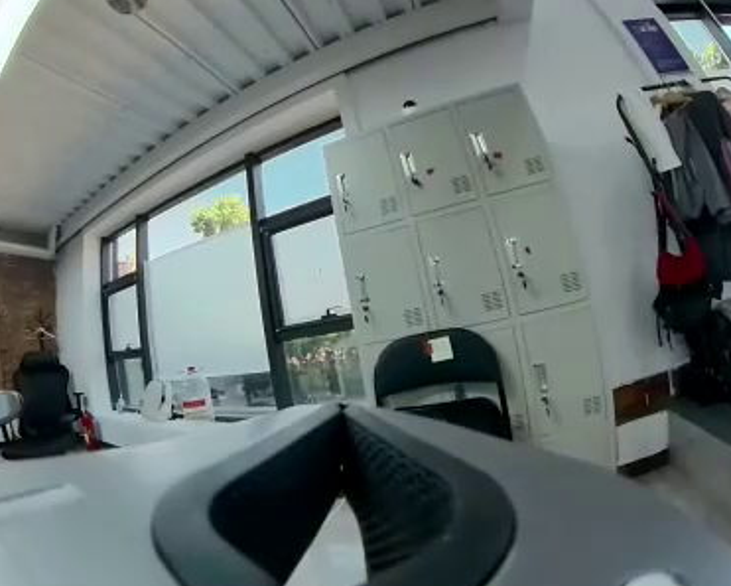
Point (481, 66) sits 145 cm from the camera.
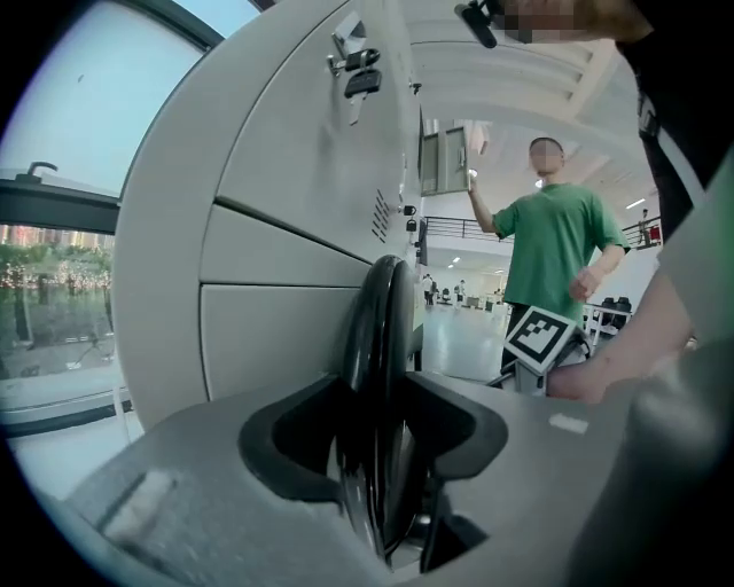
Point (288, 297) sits 9 cm from the camera.
